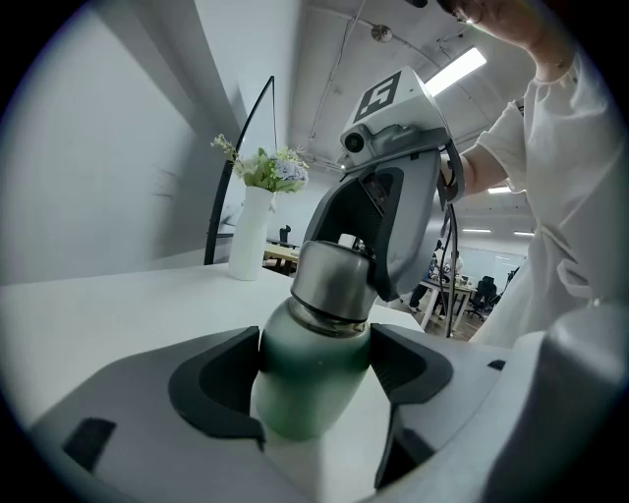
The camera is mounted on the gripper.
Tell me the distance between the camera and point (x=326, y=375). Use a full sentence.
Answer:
Relative to the camera, point (x=326, y=375) sits at a depth of 7.0 cm.
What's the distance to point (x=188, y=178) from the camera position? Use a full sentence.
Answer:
Point (x=188, y=178) appears at a camera distance of 63.7 cm.
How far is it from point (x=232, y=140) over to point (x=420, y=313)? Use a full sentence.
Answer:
Point (x=232, y=140) and point (x=420, y=313) are 413.9 cm apart.
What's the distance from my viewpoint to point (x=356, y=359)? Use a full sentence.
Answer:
In this image, the depth of point (x=356, y=359) is roughly 7.7 cm.
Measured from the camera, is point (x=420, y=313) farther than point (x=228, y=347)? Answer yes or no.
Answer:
yes
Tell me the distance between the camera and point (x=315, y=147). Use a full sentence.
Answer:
The image puts point (x=315, y=147) at a depth of 380.8 cm.
